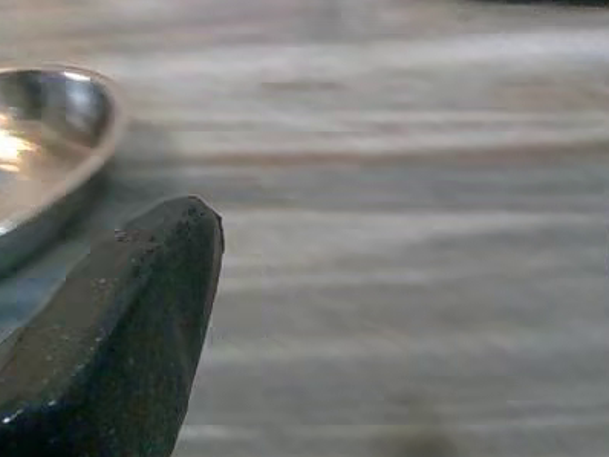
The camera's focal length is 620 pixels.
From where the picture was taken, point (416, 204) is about 22.9 centimeters away.
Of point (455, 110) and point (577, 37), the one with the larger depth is point (577, 37).
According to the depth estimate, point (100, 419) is 6.4 centimeters from the camera.
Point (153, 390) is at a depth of 7.6 centimeters.
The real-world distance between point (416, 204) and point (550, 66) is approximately 13.6 centimeters.
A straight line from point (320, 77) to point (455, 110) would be 8.2 centimeters long.
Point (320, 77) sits 32.9 centimeters from the camera.
